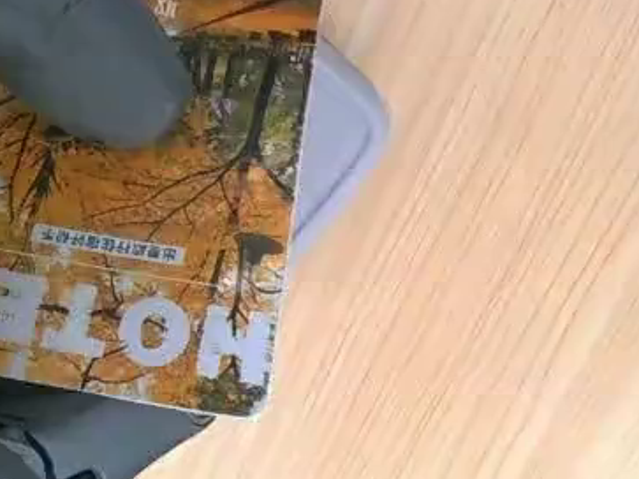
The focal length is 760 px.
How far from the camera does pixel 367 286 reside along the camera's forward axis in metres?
0.23

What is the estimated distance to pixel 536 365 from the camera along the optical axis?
271mm

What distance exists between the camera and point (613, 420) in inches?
11.53

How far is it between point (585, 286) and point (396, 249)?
7.1 cm

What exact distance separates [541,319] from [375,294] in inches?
2.42

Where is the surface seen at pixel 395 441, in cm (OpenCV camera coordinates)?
(2.3, 6.6, 25.9)

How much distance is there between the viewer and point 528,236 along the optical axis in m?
0.25

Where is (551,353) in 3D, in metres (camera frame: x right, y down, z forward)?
(0.074, 0.037, 0.271)

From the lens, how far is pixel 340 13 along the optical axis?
0.657ft

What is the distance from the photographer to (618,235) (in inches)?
10.44

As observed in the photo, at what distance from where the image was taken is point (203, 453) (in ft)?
0.76

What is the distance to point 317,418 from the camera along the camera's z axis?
0.801 ft

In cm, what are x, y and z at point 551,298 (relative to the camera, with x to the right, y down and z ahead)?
(7.2, 1.9, 26.4)

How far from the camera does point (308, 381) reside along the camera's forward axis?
0.781 feet
